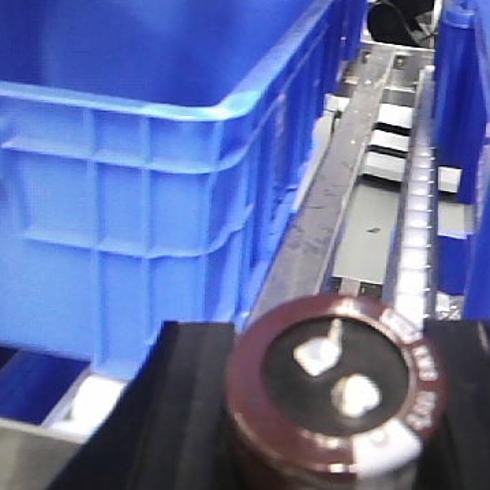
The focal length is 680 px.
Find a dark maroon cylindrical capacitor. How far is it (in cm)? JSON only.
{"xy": [335, 382], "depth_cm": 8.8}
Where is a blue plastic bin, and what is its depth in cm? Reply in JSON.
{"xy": [101, 126], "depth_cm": 30.7}
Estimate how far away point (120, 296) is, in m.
0.352
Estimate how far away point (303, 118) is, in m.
0.545
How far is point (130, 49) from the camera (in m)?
0.716
